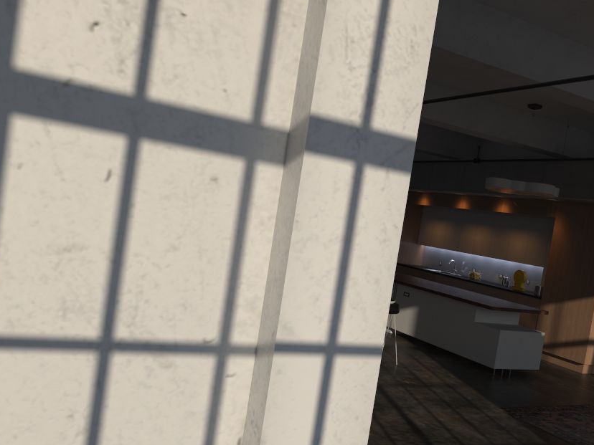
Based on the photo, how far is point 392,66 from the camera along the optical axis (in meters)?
2.05

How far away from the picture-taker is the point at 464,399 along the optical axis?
280 inches

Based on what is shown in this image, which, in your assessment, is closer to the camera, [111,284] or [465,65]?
[111,284]

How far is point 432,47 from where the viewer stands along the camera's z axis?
5.68 meters

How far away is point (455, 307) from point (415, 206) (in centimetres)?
555

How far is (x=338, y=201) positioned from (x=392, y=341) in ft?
28.0

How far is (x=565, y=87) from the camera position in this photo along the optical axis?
6.35m

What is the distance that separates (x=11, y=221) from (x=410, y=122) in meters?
1.23

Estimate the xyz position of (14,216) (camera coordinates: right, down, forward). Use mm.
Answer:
(-747, -15, 1741)

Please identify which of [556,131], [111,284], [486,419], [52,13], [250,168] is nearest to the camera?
[52,13]

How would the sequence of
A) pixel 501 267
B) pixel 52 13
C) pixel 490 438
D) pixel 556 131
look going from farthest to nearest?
pixel 501 267 > pixel 556 131 > pixel 490 438 > pixel 52 13

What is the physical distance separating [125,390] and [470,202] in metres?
11.4

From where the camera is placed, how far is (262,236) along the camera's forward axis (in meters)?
2.05

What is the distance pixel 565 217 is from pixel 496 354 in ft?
10.4

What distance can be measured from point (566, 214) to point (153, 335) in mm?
9821

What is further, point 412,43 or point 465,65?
point 465,65

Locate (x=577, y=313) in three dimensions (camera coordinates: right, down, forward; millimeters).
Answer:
(4513, 1463, 9916)

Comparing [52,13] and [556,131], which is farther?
[556,131]

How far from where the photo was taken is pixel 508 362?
870 centimetres

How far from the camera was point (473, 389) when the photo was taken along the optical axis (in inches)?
302

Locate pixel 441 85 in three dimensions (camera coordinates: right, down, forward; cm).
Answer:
(209, -198, 918)

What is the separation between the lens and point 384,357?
8854 mm

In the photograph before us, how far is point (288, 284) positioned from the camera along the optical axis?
1.95 metres
